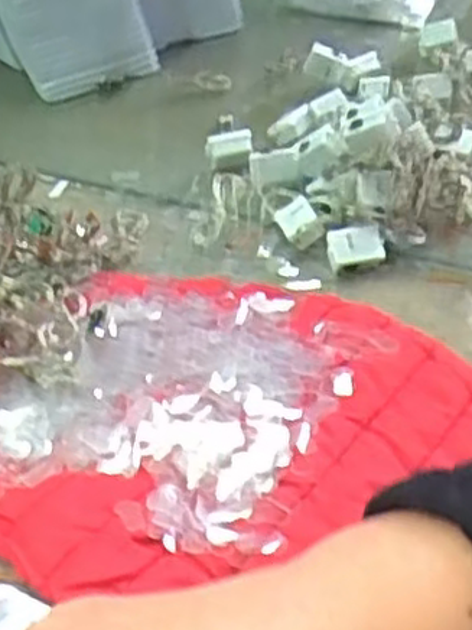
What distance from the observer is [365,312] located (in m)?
0.443

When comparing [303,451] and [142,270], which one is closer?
[303,451]

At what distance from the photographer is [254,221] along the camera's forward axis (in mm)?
522

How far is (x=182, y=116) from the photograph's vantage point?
642 mm

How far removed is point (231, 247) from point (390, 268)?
0.085m

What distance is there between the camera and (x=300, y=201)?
1.637ft

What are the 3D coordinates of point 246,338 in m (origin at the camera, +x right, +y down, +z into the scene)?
(0.005, 0.011, 0.429)

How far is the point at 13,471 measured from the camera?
1.206 ft

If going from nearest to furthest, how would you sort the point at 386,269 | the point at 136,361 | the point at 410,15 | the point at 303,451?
the point at 303,451, the point at 136,361, the point at 386,269, the point at 410,15

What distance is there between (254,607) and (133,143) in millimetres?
435

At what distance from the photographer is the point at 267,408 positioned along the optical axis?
0.390 meters

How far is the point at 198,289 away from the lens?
0.463 meters

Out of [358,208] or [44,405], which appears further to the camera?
[358,208]

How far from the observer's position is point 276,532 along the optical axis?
1.110ft

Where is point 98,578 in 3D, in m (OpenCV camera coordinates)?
(-0.049, 0.094, 0.322)

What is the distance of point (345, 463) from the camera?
1.204 ft

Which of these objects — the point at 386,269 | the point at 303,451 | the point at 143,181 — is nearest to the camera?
the point at 303,451

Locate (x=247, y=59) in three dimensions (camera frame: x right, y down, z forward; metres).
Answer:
(0.009, -0.210, 0.787)

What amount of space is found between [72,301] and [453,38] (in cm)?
38.1

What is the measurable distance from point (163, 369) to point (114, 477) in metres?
0.063

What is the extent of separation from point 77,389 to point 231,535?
0.341 ft

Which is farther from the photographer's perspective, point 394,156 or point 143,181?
point 143,181

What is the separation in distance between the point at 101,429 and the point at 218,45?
473mm
